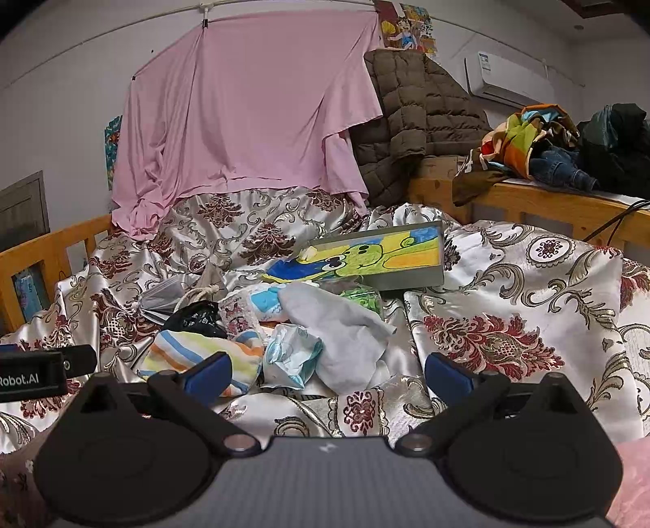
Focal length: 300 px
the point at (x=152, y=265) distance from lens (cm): 64.4
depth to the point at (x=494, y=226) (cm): 49.0
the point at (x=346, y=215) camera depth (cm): 96.6
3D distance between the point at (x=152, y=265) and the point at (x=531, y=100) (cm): 221.1
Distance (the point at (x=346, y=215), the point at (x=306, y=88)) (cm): 72.5
